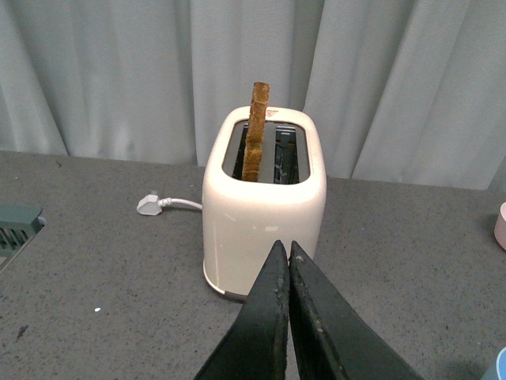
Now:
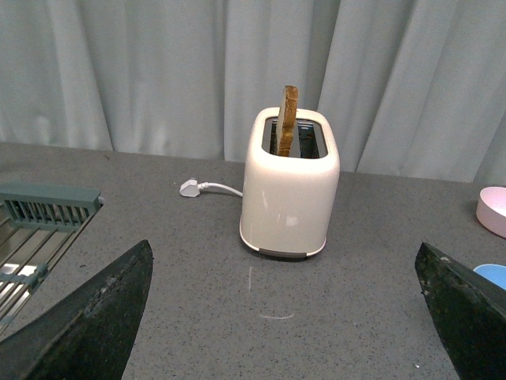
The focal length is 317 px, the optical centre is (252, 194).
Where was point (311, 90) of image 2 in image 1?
[298, 84]
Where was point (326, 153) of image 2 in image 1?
[308, 175]
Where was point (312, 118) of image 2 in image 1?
[295, 120]
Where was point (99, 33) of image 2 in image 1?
[33, 13]
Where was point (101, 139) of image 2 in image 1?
[52, 142]
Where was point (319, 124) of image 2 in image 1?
[303, 129]
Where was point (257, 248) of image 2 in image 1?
[222, 291]
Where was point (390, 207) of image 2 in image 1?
[391, 224]
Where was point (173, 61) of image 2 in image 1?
[128, 48]
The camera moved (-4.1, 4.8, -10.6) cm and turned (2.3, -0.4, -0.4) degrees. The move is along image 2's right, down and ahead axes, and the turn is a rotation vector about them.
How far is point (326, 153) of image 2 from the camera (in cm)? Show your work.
Same point in image 1: (308, 175)
Lens distortion: small
Corrected for the turn = (308, 175) rotated by (-2.3, 0.4, 0.4) degrees = (310, 188)
Disparity in y = 188 - 153 = 35 px
Pixels from centre = 188 - 194 = -6 px
Depth = (focal length * move down - pixels from centre * move ahead) / disparity = (317 * 4.8 - (-6) * (-10.6)) / 35 = (1521.6 - 63.6) / 35 = 1458 / 35 = 41.7 cm
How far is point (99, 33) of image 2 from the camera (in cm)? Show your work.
Same point in image 1: (33, 13)
Lens distortion: small
Corrected for the turn = (33, 13) rotated by (-2.3, 0.4, 0.4) degrees = (42, 29)
Disparity in x = 42 - 99 = -57 px
Pixels from centre = 42 - 252 = -210 px
Depth = (focal length * move right - pixels from centre * move ahead) / disparity = (317 * (-4.1) - (-210) * (-10.6)) / (-57) = (-1299.7 - 2226) / (-57) = -3525.7 / (-57) = 61.9 cm
